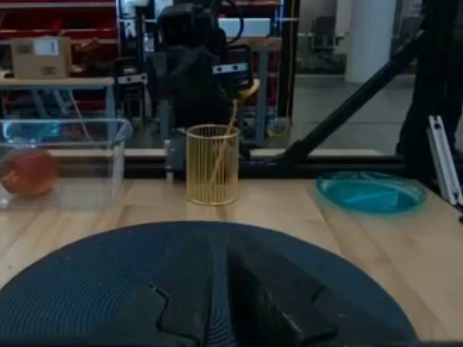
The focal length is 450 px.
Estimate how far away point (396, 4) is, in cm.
472.8
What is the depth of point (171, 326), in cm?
6.1
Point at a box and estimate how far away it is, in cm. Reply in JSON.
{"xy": [39, 53], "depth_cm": 278.2}
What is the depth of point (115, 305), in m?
0.42
